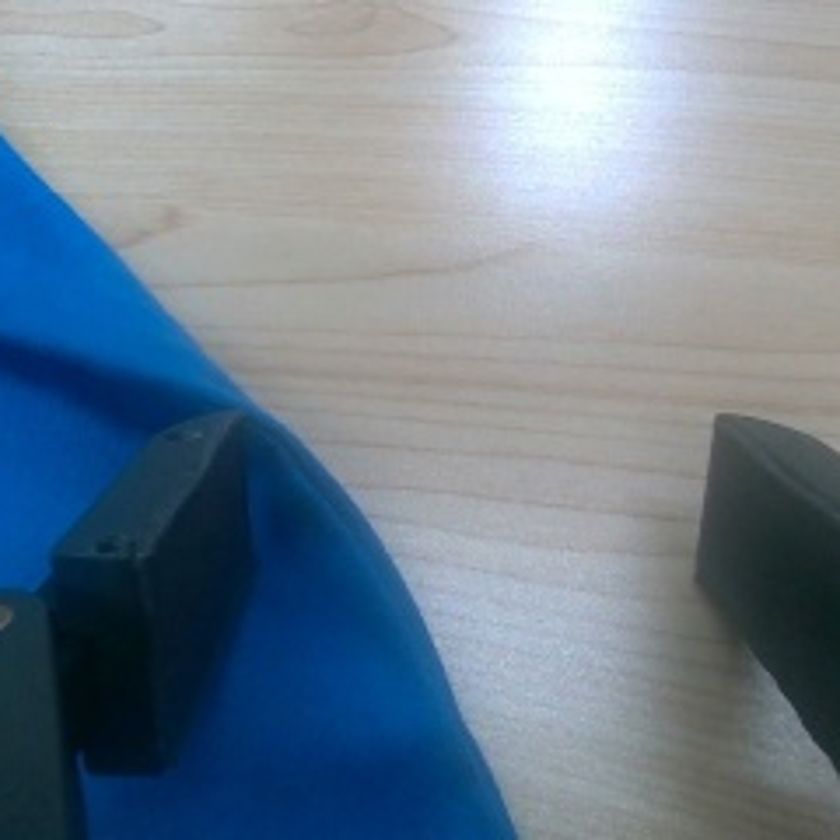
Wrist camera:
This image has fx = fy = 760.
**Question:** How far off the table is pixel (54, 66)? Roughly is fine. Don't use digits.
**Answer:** zero millimetres

